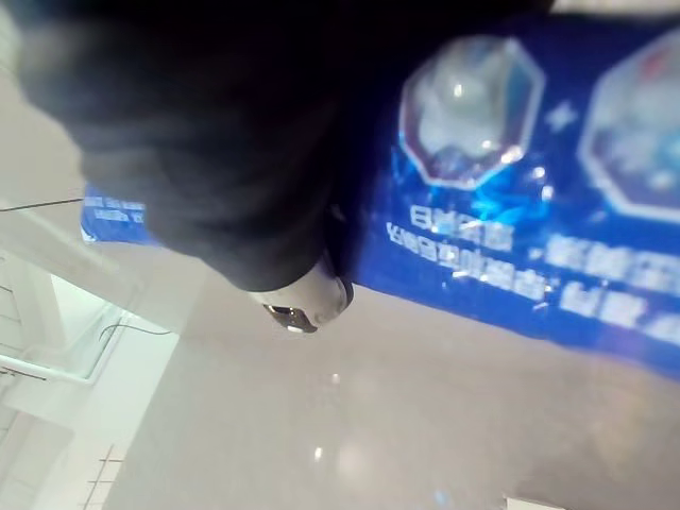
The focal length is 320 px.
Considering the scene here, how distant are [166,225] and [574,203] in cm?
8.3

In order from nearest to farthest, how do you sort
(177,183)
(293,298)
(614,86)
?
(614,86), (177,183), (293,298)

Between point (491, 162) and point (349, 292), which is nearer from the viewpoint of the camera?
point (491, 162)

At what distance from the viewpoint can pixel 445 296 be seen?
0.247 ft

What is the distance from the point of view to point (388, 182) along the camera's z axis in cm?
7.0

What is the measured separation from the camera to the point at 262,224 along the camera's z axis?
0.074m

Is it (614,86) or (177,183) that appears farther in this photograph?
(177,183)

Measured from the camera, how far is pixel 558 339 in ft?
0.219

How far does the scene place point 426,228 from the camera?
0.069m

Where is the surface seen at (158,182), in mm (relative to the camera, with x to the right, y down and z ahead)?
(-35, -17, 66)

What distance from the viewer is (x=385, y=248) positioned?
7.8 cm

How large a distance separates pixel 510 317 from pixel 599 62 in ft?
0.153

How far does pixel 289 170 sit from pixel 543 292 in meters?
0.056

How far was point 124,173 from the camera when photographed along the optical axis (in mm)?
65

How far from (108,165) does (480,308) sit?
8.3 centimetres

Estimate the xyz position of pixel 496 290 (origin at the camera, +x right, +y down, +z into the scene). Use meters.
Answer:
(0.034, 0.005, 0.066)

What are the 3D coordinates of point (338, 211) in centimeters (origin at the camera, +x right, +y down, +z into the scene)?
(0.2, -1.4, 8.4)

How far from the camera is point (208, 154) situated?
0.202 feet

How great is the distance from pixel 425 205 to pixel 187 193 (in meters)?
0.050

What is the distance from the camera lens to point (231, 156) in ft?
0.205

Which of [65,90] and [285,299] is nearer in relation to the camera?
[65,90]

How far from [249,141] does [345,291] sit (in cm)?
5.9

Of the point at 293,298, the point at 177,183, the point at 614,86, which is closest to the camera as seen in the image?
the point at 614,86
